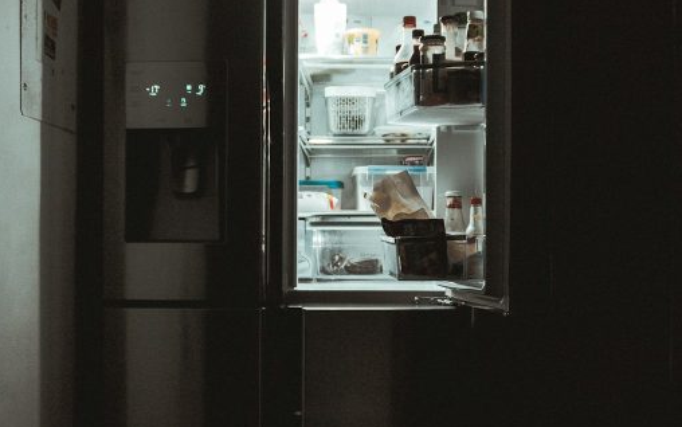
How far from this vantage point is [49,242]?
1753 millimetres

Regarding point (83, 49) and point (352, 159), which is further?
point (352, 159)

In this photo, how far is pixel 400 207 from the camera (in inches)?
81.5

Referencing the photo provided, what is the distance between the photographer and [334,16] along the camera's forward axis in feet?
7.51

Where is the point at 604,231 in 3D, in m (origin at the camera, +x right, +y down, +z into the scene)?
(0.53, 0.04, 1.48)

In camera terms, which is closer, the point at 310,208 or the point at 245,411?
the point at 245,411

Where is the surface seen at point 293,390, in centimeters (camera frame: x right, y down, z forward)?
(-12, 45, 190)

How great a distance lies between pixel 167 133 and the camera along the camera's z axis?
190 centimetres

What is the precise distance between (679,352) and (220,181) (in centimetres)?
113

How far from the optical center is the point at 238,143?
187 cm

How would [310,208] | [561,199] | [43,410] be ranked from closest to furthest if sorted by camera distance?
1. [561,199]
2. [43,410]
3. [310,208]

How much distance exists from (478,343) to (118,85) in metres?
1.15

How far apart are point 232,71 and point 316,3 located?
689mm

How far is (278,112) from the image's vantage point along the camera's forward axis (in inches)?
73.5

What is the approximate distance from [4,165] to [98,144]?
484 millimetres

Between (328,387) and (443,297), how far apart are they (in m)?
0.40

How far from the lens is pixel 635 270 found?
1.50m

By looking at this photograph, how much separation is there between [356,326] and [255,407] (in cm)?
34

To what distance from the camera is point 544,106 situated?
4.62 ft

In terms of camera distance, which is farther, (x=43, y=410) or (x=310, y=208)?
(x=310, y=208)

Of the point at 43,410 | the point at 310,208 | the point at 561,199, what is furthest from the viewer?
the point at 310,208

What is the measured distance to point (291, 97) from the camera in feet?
6.27

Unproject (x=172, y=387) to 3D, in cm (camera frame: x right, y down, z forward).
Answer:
(-43, 44, 188)
